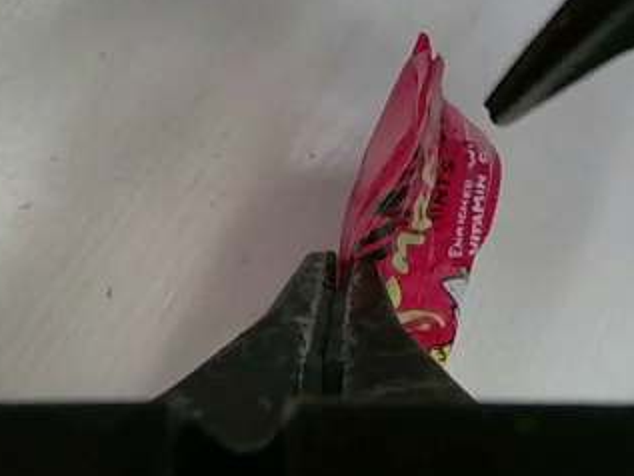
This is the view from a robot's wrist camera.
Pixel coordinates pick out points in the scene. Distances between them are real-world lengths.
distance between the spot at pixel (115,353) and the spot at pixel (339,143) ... 90 millimetres
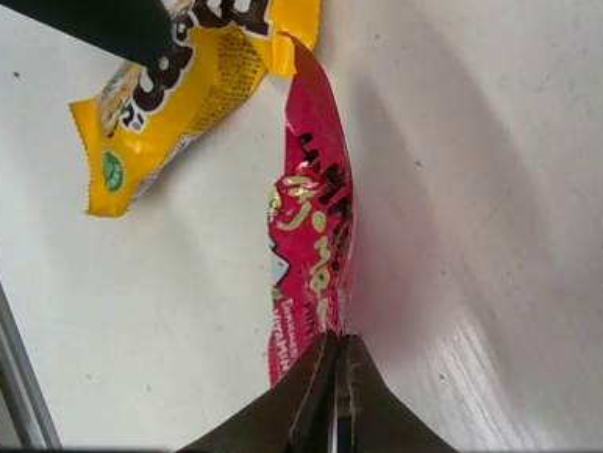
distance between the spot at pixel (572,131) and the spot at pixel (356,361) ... 106 millimetres
